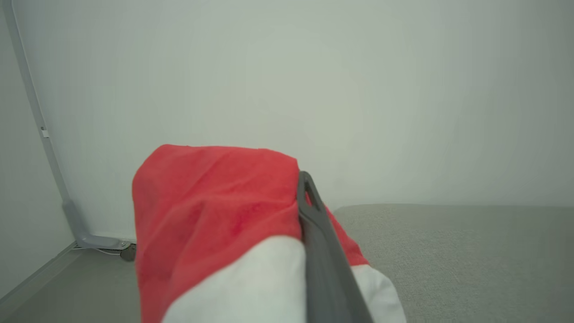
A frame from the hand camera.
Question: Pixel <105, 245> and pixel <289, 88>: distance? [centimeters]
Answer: The distance separating pixel <105, 245> and pixel <289, 88> is roughly 78.8 cm.

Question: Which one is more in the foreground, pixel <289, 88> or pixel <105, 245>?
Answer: In the comparison between pixel <289, 88> and pixel <105, 245>, the closer to the camera is pixel <289, 88>.

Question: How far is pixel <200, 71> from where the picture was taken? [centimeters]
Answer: In this image, the depth of pixel <200, 71> is roughly 56.1 cm.

